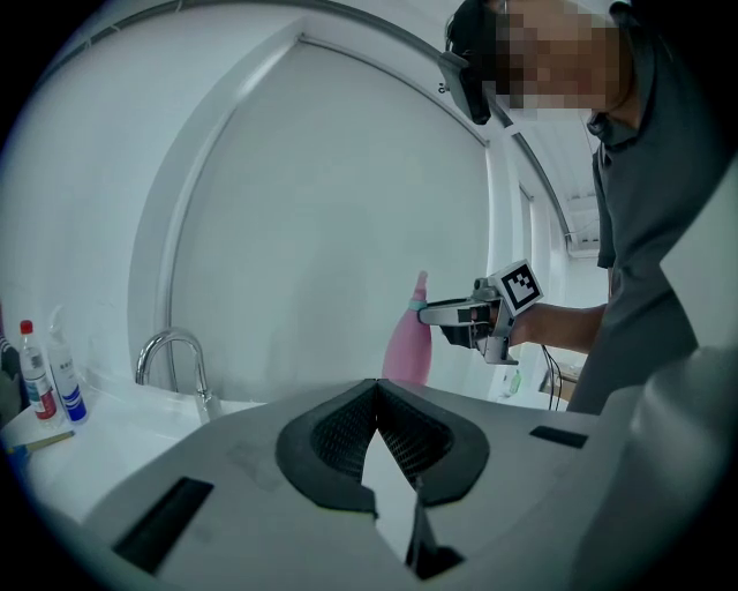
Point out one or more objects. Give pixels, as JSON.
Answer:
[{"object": "chrome tap", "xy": [202, 372]}, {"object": "spray bottle", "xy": [405, 353]}]

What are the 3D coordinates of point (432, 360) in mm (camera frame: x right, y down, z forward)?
(338, 358, 885)

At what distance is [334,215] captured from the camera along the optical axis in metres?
0.61

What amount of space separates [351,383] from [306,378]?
0.620 ft

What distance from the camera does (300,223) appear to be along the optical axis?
562 mm

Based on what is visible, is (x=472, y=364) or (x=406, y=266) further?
(x=472, y=364)

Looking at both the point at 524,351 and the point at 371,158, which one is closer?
the point at 371,158

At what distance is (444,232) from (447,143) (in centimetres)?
65.4

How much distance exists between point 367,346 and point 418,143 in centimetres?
107.9

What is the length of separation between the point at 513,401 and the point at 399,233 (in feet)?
5.24

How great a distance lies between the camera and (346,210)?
2.062ft

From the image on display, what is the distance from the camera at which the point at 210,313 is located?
1.482 ft

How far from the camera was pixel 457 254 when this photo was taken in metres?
0.91

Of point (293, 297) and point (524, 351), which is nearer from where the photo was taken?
point (293, 297)

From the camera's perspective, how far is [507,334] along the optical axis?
0.22m

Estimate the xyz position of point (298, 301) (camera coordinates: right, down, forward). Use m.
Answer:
(-0.254, 0.024, 0.580)

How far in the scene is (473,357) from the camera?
3.459 ft

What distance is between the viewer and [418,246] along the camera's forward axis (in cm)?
78.7
